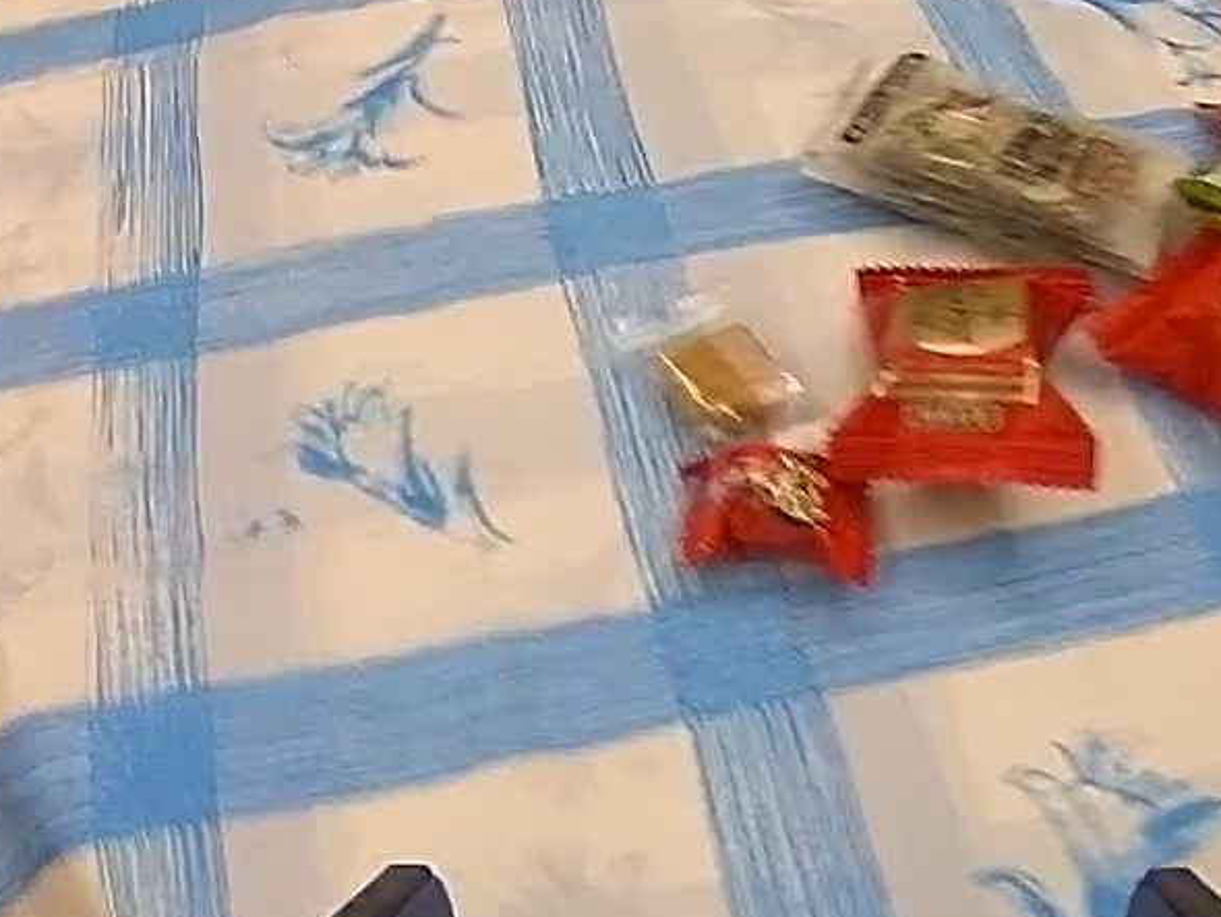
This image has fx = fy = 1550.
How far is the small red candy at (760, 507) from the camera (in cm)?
30.0
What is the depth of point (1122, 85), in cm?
39.7
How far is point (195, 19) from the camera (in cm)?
40.4
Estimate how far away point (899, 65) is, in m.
0.365
